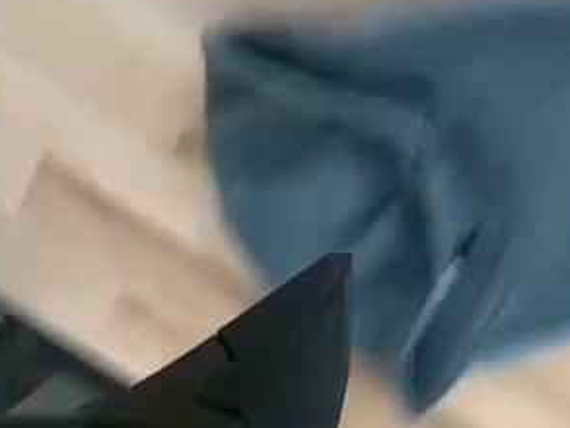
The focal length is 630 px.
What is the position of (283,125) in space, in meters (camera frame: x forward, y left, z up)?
(0.287, 0.000, 0.040)

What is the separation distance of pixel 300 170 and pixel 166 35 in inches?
3.70

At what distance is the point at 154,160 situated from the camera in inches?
13.35

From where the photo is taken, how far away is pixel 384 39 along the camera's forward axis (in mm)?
267

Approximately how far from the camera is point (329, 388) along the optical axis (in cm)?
9.0

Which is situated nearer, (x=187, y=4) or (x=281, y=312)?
(x=281, y=312)

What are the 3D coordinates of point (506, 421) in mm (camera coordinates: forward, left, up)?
(327, -118, -111)

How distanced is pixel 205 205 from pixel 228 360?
0.27 metres

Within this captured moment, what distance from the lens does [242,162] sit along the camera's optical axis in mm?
304

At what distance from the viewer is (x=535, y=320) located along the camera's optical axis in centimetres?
26.4

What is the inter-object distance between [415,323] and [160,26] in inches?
7.30

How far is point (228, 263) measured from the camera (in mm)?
346

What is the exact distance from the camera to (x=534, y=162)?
0.27 metres

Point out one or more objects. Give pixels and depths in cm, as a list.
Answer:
- hat (450,189): 27.7 cm

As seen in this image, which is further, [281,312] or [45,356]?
[45,356]

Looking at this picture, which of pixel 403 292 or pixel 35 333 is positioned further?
pixel 35 333

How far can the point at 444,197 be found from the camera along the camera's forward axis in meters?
0.28
